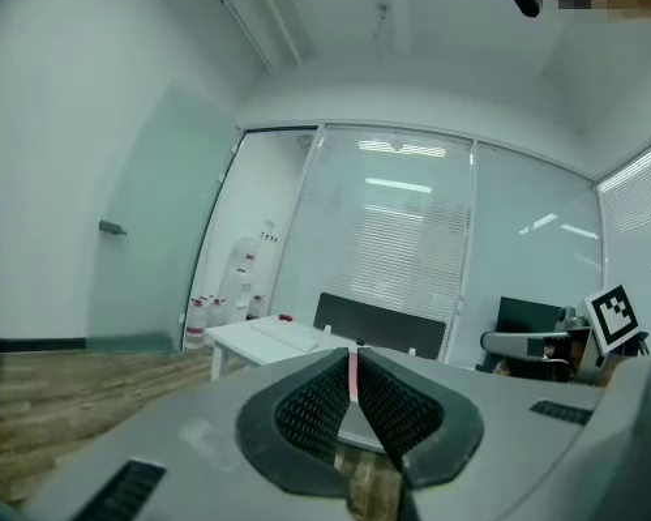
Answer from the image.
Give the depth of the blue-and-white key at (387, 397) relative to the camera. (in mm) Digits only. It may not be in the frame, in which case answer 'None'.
None
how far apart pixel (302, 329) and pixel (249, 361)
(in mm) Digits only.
452
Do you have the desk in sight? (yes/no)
Yes.
